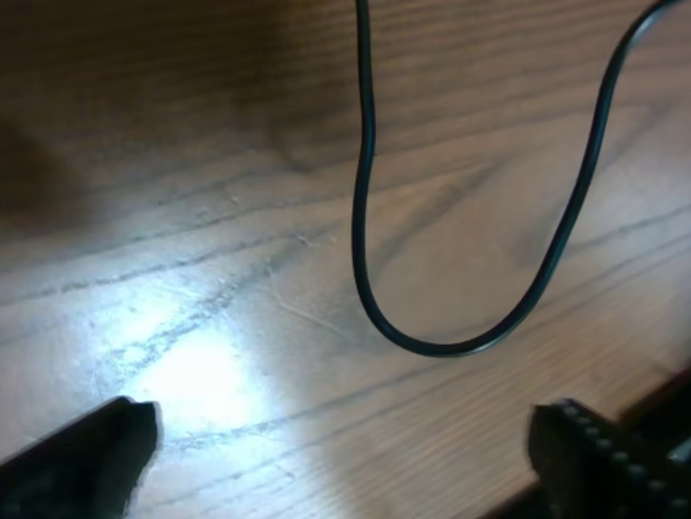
* **farther item, pixel (637, 238) vs pixel (102, 418):** pixel (637, 238)
* **Distance (pixel (6, 339), pixel (301, 329)):** 9 cm
* **greater camera distance (pixel (687, 68), pixel (6, 339)):** pixel (687, 68)
* **closer one (pixel (393, 405), pixel (301, 329)):** pixel (301, 329)
